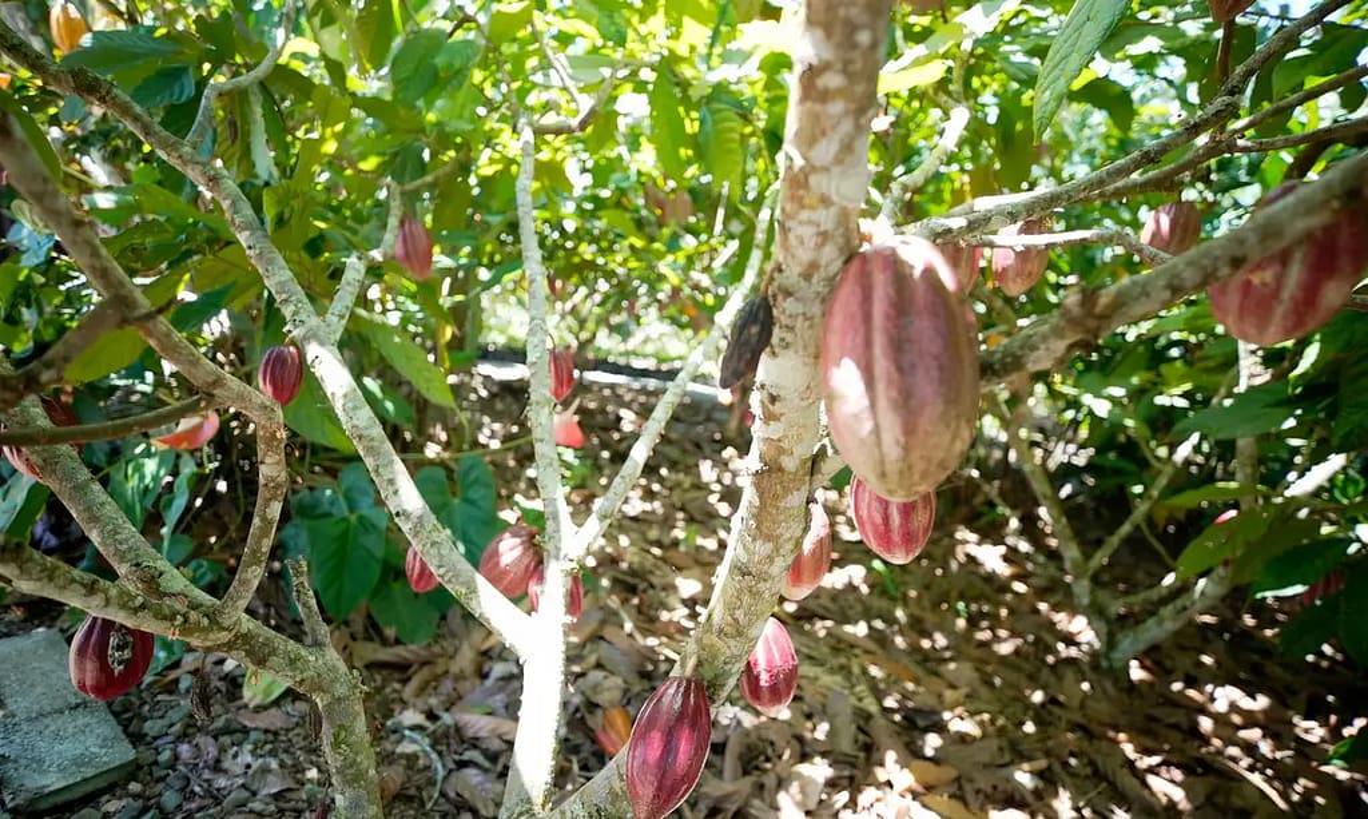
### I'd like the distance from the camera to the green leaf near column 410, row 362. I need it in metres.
1.76

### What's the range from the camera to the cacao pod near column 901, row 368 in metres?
0.71

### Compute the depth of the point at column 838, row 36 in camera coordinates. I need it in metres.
0.69

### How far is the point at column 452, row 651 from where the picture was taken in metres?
2.21

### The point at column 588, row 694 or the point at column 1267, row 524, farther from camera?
point at column 588, row 694

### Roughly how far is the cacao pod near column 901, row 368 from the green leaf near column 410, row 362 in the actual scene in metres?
1.21

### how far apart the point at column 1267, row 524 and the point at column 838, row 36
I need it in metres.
1.29

